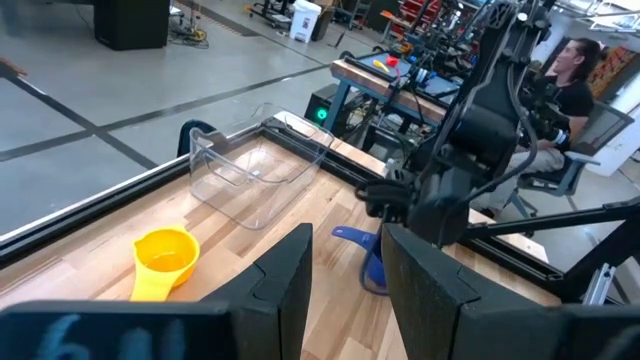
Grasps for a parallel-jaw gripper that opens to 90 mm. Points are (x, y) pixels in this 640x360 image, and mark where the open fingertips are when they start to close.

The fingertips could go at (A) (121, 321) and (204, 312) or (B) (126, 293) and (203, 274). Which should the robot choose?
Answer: B

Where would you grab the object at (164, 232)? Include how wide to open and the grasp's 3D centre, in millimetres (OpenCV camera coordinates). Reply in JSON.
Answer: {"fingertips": [[123, 277], [205, 269]], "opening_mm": 90, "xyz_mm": [-189, 110, 391]}

